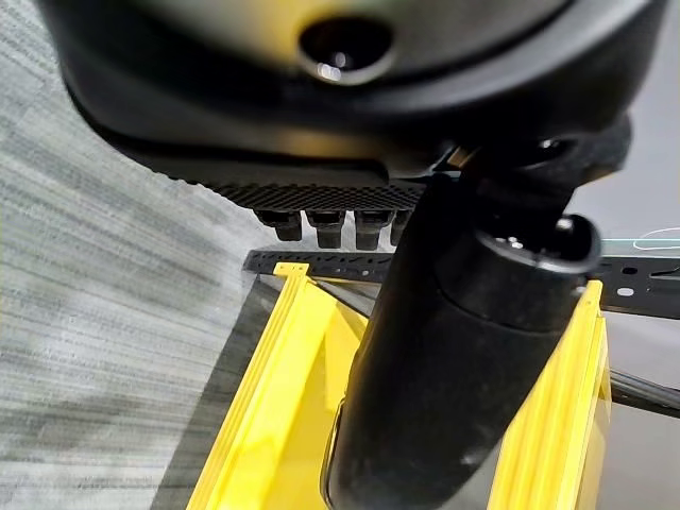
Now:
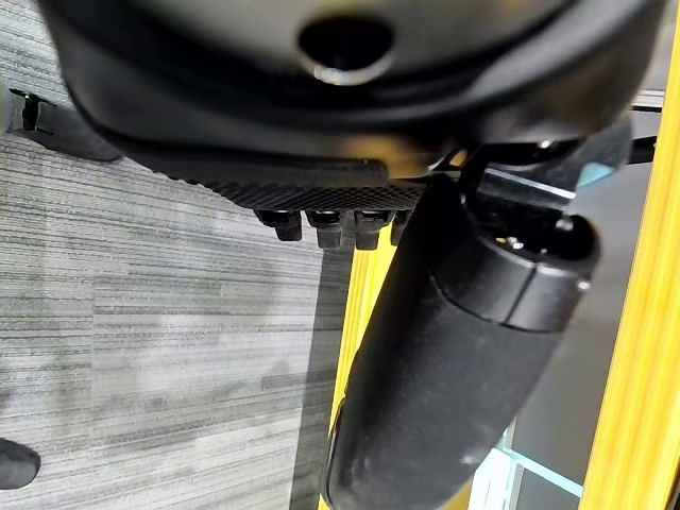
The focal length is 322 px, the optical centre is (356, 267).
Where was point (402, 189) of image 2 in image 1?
on the gripper
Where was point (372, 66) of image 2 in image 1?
on the gripper
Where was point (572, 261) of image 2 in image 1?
on the gripper
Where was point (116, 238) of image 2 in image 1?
out of view
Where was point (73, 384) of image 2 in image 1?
out of view
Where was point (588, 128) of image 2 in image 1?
on the gripper
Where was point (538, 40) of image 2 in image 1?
on the gripper
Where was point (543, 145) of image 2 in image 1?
on the gripper
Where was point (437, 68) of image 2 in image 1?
on the gripper
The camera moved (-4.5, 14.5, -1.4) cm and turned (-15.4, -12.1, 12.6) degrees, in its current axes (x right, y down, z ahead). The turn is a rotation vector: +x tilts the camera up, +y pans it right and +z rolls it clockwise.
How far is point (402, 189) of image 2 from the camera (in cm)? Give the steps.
Match in image 1: it moves with the camera, so can't triangulate
Estimated depth ≈ 8.7 cm
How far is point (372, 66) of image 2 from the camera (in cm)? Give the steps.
Match in image 1: it moves with the camera, so can't triangulate
Estimated depth ≈ 4.5 cm
